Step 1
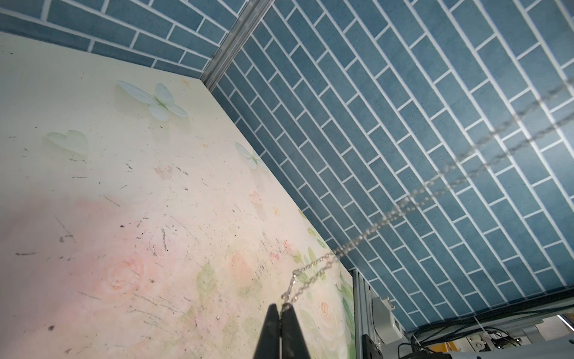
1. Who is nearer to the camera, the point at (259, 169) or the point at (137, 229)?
the point at (137, 229)
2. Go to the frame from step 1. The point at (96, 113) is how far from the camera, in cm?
26.7 cm
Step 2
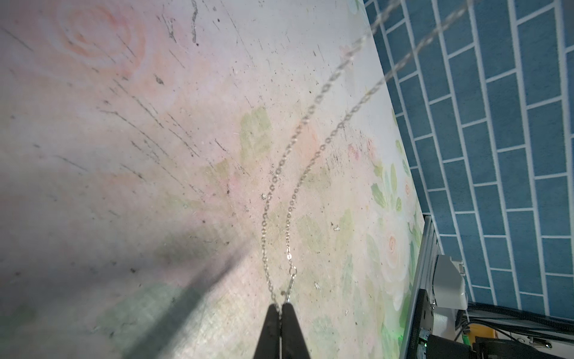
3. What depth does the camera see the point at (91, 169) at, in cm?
8.4 cm
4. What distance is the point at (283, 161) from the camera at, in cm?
16.4 cm
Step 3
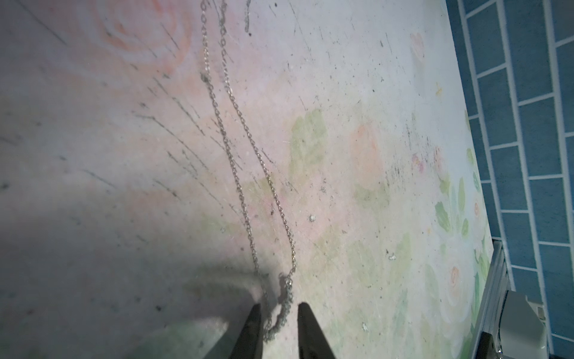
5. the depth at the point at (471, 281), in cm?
29.4 cm
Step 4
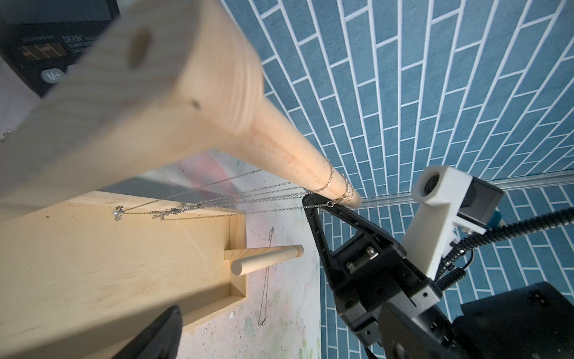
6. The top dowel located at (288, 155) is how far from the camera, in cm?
7.0 cm
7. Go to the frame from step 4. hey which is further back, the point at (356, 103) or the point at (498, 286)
the point at (498, 286)
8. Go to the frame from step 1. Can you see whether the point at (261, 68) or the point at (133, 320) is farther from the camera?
the point at (261, 68)
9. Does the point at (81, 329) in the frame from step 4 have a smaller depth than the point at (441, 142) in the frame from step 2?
yes
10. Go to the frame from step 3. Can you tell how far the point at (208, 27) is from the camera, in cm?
9.1 cm
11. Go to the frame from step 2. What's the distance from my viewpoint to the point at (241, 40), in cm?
14.7 cm
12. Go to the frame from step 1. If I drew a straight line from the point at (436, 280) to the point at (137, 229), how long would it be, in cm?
76.3 cm
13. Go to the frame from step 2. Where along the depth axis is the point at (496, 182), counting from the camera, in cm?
40.4 cm
